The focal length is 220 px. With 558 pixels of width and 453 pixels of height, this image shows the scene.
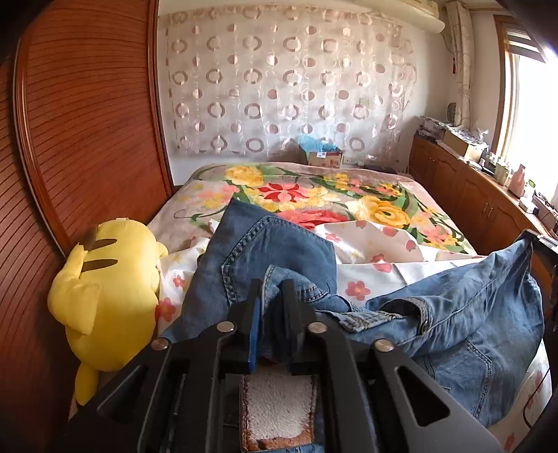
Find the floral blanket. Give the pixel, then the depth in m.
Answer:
(314, 188), 1.031 m

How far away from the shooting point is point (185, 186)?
3.250ft

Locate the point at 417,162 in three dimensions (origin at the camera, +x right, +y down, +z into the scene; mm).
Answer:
(1389, -688, 1662)

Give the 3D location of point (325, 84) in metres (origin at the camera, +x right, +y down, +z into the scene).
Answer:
(0.418, -1.225, 1.418)

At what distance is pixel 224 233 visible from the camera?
8.91 inches

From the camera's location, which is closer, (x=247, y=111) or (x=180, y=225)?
(x=180, y=225)

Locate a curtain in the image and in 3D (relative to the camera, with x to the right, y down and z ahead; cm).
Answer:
(279, 87), at (3.9, -117.6, 144.2)

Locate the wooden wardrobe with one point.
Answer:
[87, 122]

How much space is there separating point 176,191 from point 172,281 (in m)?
0.757

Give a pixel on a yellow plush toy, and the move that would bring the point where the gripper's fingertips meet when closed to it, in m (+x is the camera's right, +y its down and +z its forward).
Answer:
(105,296), offset (-0.303, 0.079, 0.151)

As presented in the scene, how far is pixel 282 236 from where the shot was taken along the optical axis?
23.1 centimetres

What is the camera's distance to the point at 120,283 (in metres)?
0.328

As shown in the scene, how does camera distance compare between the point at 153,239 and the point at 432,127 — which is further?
the point at 432,127

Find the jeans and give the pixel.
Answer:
[471,314]

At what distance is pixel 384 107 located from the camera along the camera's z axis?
147.1 cm

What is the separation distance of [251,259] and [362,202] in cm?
87.2

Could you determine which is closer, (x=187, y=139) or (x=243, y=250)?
(x=243, y=250)

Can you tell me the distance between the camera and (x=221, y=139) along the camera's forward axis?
5.565ft

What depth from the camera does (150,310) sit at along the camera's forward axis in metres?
0.359

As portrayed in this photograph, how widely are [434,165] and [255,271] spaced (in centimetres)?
197.4

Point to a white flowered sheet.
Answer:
(377, 258)

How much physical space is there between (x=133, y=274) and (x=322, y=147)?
1.685 m

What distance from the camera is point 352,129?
5.409 ft
